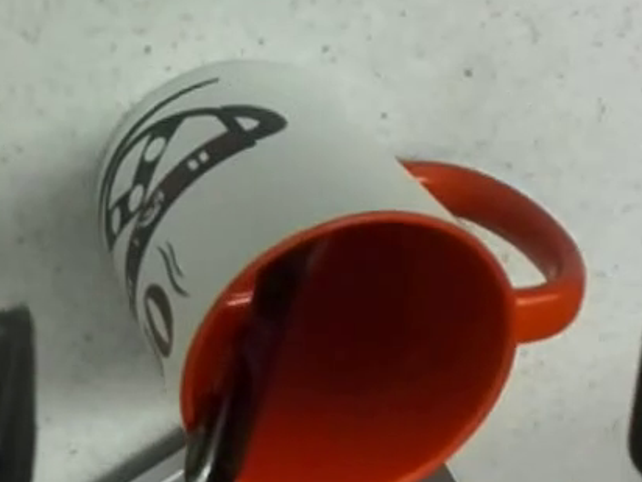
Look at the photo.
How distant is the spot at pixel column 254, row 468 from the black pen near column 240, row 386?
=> 25 mm
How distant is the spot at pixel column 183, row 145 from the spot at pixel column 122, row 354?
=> 96 mm
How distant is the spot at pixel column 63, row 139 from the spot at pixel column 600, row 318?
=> 211 mm
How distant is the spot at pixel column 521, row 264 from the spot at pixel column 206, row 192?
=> 135 mm
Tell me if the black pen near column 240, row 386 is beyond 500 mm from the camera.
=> no
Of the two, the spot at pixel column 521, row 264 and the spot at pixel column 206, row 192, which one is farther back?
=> the spot at pixel column 521, row 264
